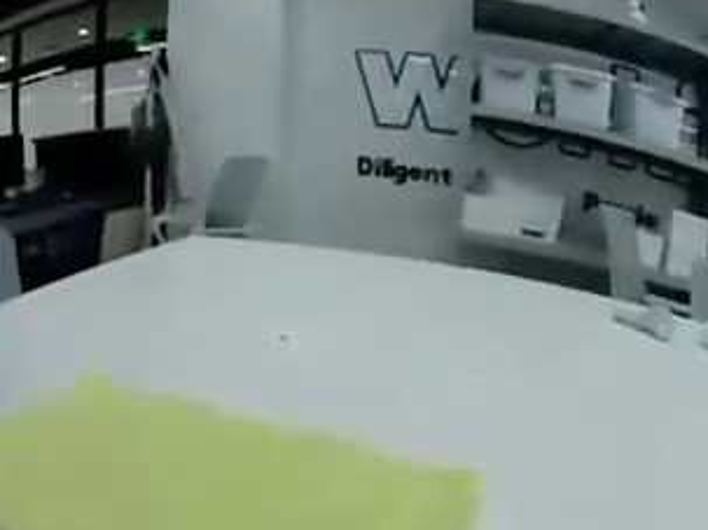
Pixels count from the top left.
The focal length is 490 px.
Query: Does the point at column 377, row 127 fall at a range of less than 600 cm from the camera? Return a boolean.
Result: True
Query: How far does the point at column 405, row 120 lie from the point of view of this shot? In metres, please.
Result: The depth is 2.688 m.
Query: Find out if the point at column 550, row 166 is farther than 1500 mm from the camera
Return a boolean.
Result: True
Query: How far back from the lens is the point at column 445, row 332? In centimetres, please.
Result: About 67.9 cm.
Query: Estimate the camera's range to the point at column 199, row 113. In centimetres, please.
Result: Around 261.0 cm.
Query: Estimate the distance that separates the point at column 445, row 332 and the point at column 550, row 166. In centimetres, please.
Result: About 222.3 cm.
